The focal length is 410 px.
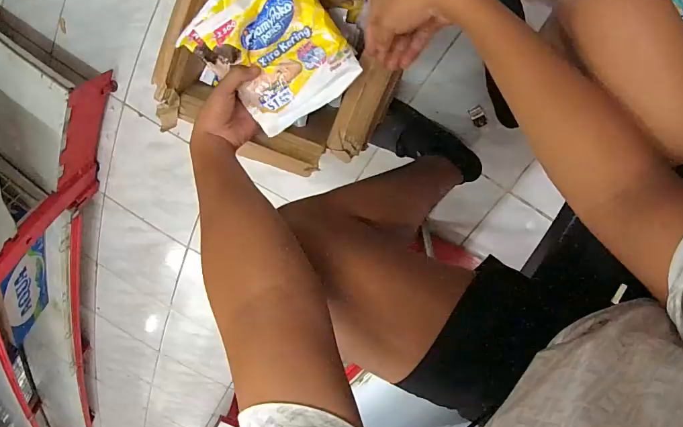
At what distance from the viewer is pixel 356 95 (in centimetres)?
52.6

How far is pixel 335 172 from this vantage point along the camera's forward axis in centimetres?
93.1

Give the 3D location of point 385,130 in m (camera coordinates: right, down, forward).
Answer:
(0.087, -0.165, 0.808)

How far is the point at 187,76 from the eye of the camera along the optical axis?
0.542 m

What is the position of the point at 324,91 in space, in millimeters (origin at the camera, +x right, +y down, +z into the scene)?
(-23, -140, 463)

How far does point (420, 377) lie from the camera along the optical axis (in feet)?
1.435

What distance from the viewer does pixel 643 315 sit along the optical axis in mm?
215

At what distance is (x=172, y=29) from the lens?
467mm

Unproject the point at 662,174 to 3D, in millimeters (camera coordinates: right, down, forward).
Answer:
(238, -28, 239)

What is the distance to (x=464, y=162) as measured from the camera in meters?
0.733

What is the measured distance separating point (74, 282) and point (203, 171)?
3.234ft

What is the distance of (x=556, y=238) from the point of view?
46.2 cm

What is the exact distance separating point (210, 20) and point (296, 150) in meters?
0.216

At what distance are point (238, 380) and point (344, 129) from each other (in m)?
0.369

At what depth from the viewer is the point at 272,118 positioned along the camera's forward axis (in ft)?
1.640

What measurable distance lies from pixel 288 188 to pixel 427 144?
334mm
